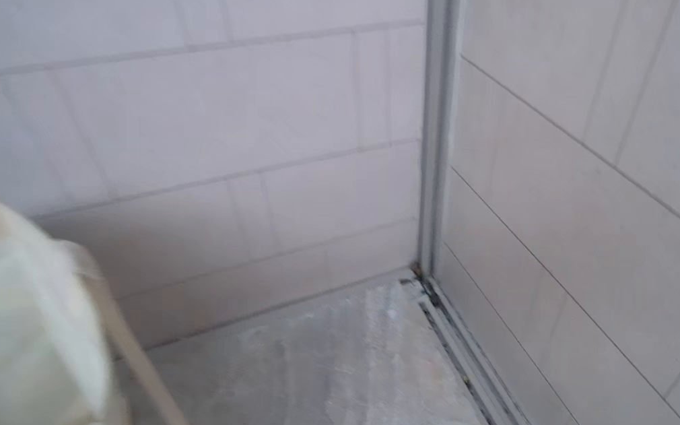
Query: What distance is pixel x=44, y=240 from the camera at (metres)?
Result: It's 0.389 metres away.
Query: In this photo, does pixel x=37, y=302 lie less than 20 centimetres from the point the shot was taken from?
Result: No.
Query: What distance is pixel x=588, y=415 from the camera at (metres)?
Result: About 0.377 metres.
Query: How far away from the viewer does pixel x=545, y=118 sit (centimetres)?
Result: 35.1 centimetres, roughly.
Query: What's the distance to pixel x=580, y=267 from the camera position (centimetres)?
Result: Roughly 34.5 centimetres from the viewpoint.
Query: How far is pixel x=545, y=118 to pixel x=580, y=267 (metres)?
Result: Approximately 0.119 metres.
